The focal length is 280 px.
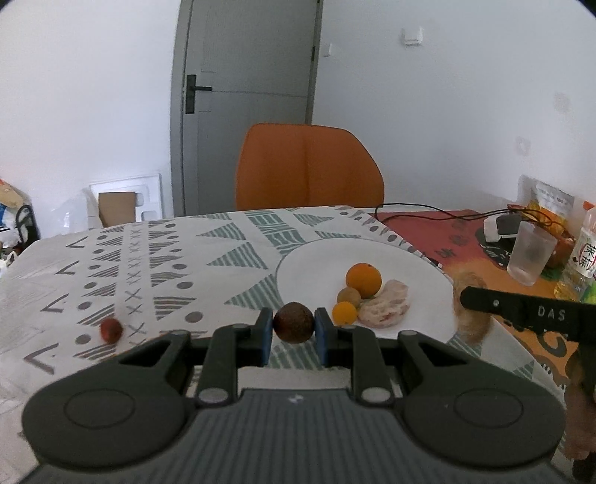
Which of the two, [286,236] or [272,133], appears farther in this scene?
[272,133]

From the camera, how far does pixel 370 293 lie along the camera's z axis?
301 millimetres

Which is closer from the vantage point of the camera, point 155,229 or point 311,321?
point 311,321

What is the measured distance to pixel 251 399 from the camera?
0.189 ft

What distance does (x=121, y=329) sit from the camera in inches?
8.72

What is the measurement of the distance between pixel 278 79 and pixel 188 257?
5.039 feet

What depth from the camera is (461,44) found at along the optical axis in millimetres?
639

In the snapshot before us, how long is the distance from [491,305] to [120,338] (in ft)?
1.05

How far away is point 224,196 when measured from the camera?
169.5 centimetres

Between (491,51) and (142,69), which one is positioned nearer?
(491,51)

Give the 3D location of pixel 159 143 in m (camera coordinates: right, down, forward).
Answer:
(-0.787, -0.610, 1.381)

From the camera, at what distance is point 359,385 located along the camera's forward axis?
0.209ft

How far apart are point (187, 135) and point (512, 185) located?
157.8 cm

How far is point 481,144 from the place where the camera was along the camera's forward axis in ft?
2.33

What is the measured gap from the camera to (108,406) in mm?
46

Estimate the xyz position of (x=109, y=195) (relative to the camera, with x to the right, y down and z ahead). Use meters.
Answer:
(-1.089, -0.313, 1.336)

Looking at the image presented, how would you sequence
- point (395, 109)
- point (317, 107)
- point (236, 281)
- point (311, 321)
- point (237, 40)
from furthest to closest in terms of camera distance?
point (317, 107) → point (237, 40) → point (395, 109) → point (236, 281) → point (311, 321)

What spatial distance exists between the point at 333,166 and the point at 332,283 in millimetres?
594

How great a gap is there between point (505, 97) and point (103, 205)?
1.95 metres

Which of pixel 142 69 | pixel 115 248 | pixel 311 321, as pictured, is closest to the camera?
pixel 311 321

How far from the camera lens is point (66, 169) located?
1.17m

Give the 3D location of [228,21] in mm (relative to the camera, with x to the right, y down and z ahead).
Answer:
(-392, -1319, 1165)

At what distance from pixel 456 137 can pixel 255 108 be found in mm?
1172
